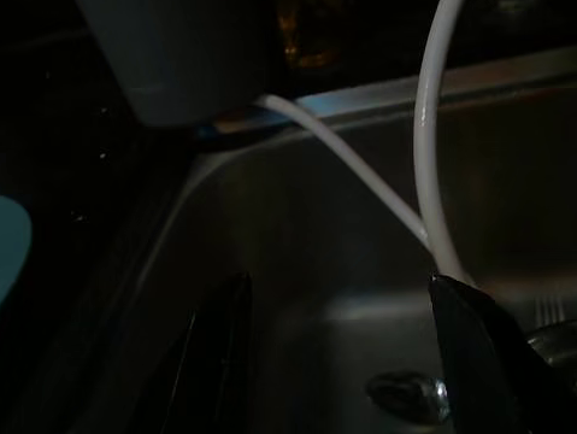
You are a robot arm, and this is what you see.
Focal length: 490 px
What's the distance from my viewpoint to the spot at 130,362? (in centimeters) About 24.9 cm from the camera.
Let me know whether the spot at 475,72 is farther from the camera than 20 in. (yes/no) No.
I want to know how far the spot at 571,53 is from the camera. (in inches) Looks like 13.2 in.
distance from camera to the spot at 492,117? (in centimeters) The camera is 35.0 cm from the spot at 492,117.
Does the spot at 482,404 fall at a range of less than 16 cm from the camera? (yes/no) Yes.
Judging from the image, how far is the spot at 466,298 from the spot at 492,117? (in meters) approx 0.297 m
